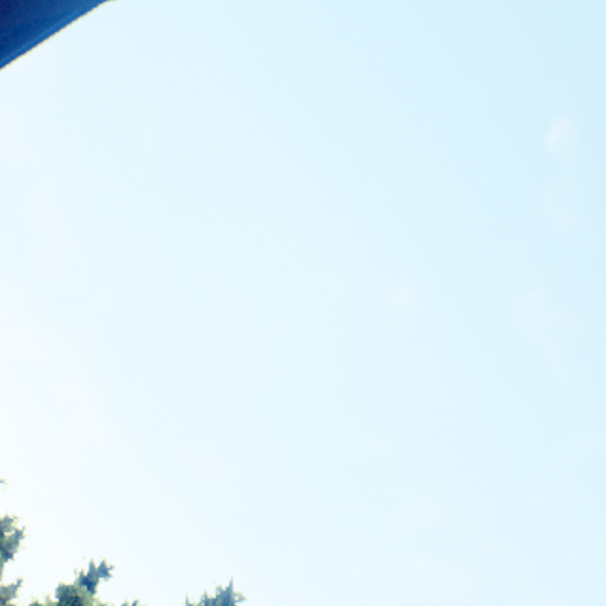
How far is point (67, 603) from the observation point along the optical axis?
42878 mm

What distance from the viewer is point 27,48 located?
13.1 m

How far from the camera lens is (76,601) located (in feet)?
144

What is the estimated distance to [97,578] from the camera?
4448 cm
